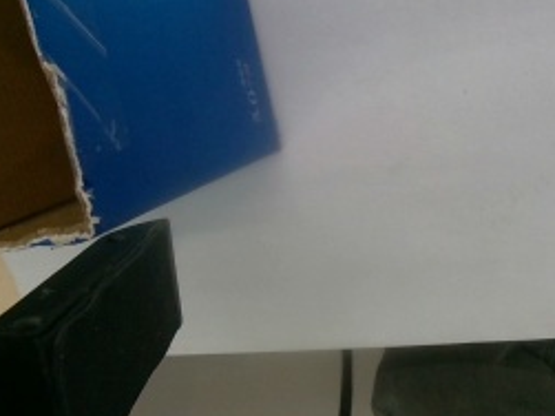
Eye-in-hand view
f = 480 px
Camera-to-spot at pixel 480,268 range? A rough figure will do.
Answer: 11 in
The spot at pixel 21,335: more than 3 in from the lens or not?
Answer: no
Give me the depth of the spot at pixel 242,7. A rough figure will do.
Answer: 10 in
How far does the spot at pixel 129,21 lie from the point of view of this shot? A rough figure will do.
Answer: 7 in
